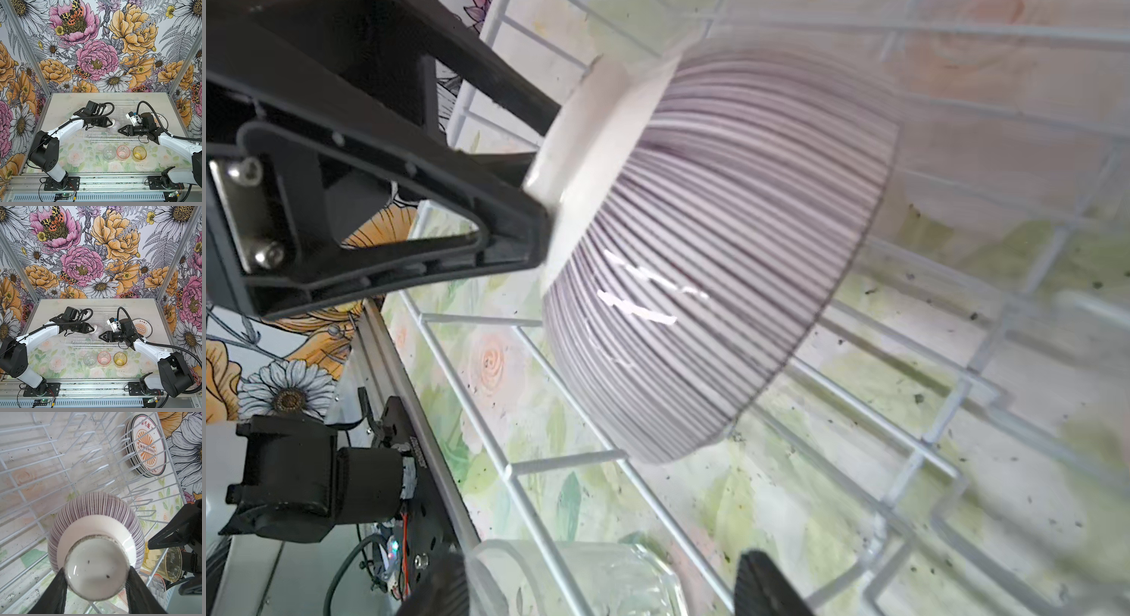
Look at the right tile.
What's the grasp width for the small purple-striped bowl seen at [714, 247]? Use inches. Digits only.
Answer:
2.5
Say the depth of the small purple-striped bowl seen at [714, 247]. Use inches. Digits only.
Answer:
3.6
